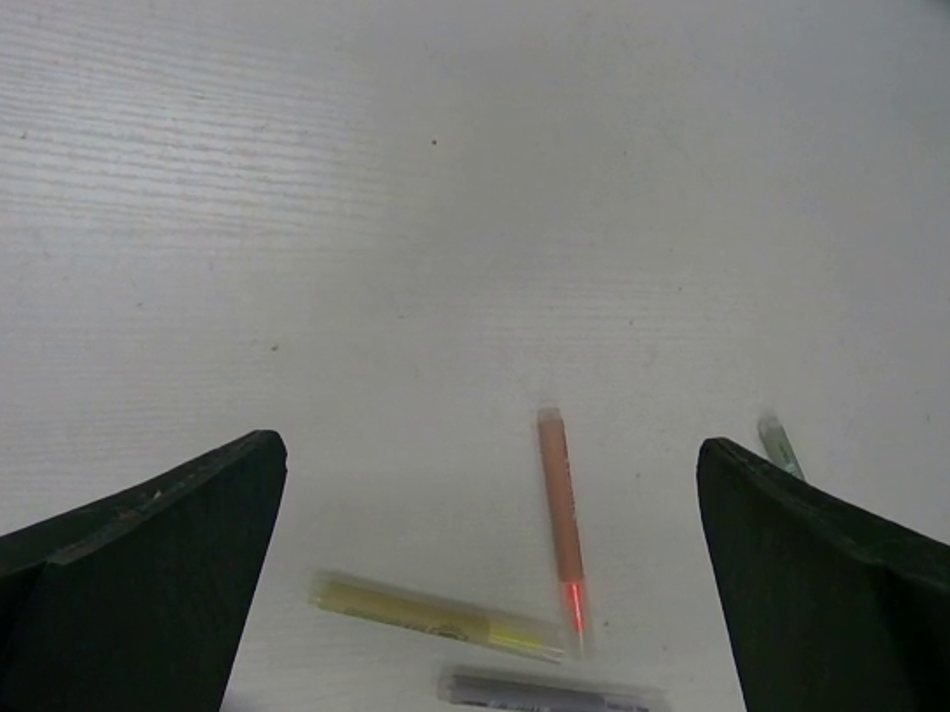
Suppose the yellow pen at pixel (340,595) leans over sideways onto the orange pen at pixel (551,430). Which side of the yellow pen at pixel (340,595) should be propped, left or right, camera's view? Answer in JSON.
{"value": "right"}
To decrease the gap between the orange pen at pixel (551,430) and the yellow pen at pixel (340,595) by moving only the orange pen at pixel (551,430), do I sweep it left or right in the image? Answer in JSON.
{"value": "left"}
